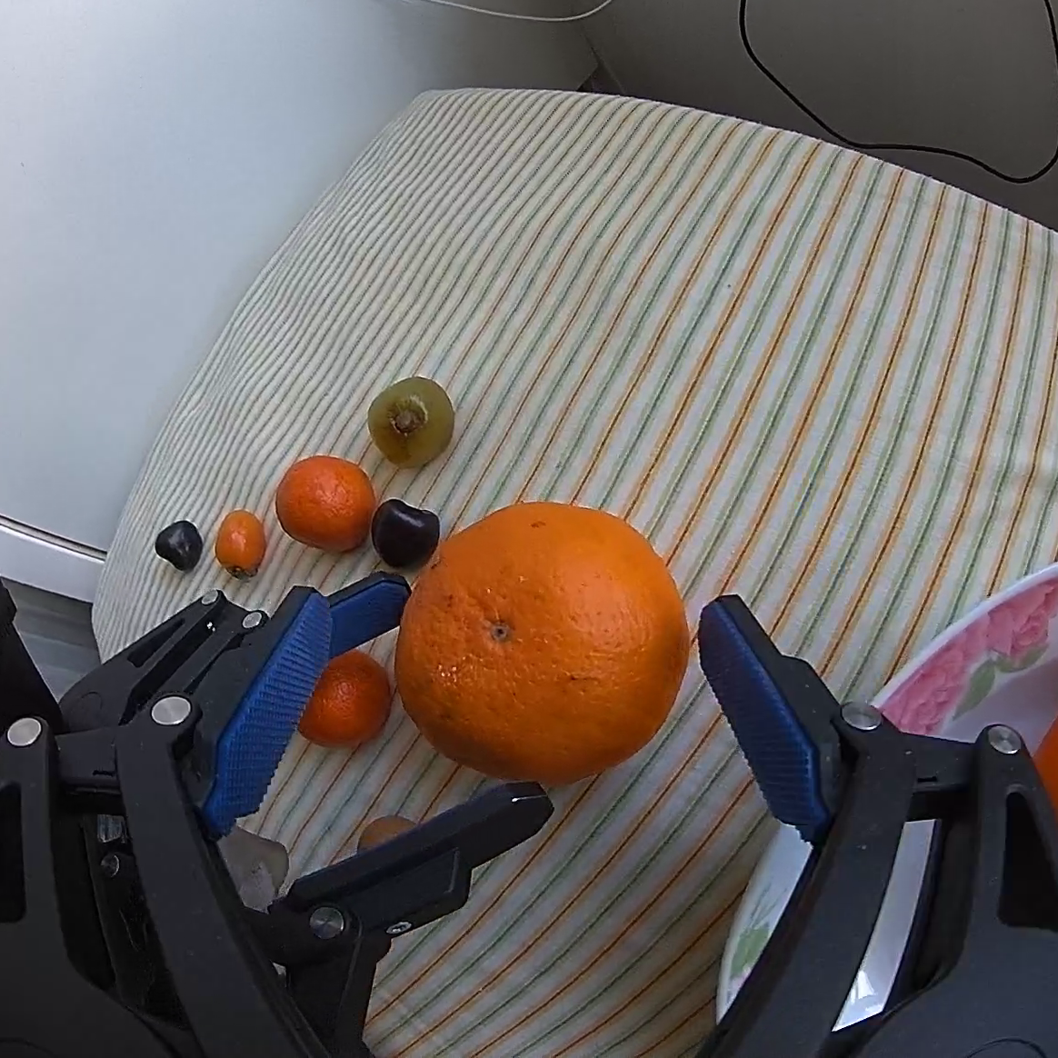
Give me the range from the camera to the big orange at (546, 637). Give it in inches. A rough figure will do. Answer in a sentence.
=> It's roughly 4 in from the lens.
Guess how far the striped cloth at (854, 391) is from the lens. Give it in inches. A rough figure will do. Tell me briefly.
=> Close to 6 in.
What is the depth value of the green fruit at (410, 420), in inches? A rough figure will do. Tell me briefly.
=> Estimated at 8 in.
